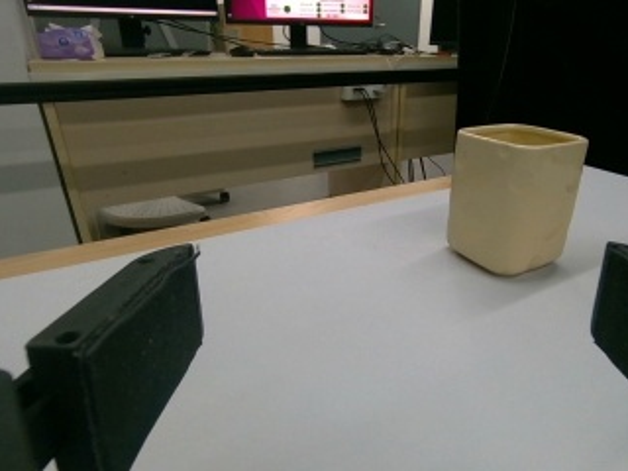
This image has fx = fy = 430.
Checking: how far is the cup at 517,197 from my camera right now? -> 316 millimeters
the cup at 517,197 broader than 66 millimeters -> Yes
